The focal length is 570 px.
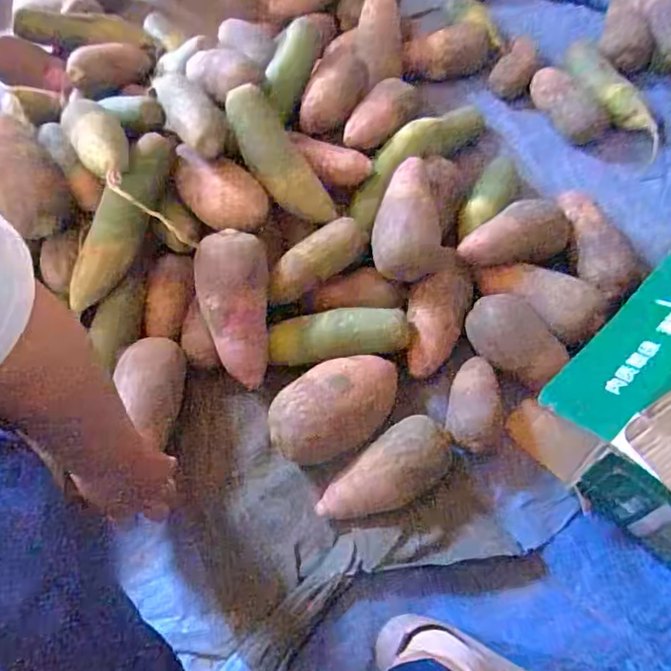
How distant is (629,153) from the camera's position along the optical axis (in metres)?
0.777

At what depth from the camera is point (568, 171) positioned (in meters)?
0.773

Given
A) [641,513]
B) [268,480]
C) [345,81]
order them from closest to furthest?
[641,513] → [268,480] → [345,81]

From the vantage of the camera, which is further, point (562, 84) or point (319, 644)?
point (562, 84)

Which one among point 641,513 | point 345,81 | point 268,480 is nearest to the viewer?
point 641,513

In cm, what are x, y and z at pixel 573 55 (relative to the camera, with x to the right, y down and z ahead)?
(35.3, -41.5, 84.4)

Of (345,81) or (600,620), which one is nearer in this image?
(600,620)

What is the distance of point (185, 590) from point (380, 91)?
63.3 centimetres

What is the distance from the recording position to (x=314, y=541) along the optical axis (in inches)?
23.84

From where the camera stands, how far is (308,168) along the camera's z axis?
2.191 ft

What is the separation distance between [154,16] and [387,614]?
100.5 cm

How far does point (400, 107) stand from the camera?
0.726 metres

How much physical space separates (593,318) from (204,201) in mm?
464

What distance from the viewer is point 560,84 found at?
0.806m

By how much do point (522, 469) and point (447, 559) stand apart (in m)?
0.131

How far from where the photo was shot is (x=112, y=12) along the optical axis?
3.055 ft

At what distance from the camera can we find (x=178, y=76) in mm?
743

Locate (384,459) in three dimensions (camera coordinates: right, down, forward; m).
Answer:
(0.051, 0.127, 0.587)

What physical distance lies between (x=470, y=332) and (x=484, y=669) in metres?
0.331

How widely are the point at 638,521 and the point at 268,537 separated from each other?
14.60 inches

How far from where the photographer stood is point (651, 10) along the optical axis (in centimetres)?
83.3

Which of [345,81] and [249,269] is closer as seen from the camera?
[249,269]

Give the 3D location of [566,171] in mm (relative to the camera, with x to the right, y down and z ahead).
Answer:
(313, -222, 773)
